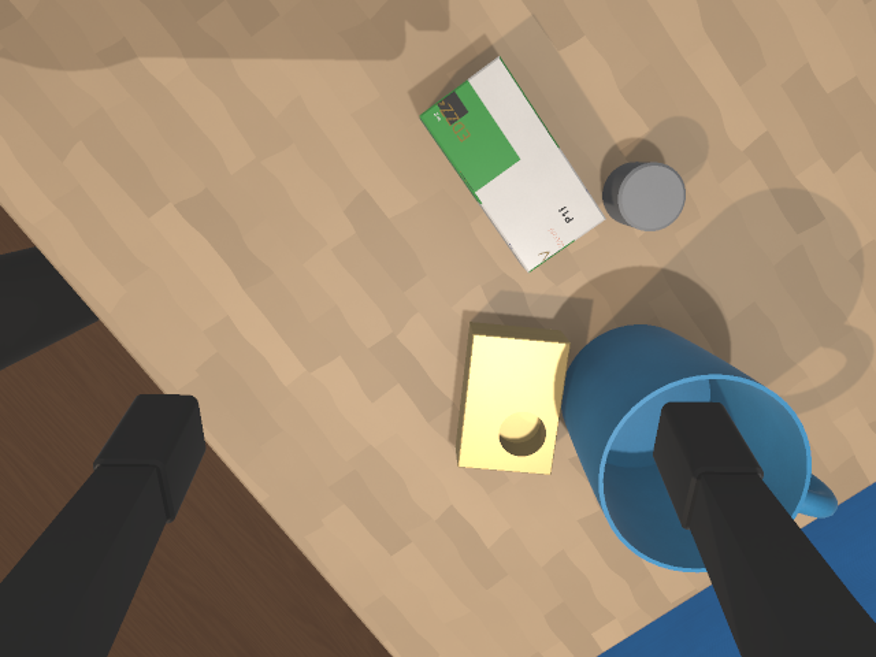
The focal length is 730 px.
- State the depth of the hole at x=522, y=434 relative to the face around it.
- 0.016 m
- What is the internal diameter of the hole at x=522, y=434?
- 0.022 m
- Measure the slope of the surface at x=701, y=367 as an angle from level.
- 89 degrees
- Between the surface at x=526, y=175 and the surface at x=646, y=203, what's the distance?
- 0.052 m
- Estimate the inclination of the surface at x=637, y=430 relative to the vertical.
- 90 degrees
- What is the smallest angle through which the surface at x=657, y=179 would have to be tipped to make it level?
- 0 degrees
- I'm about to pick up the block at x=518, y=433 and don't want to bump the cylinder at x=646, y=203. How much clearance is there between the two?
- 0.057 m
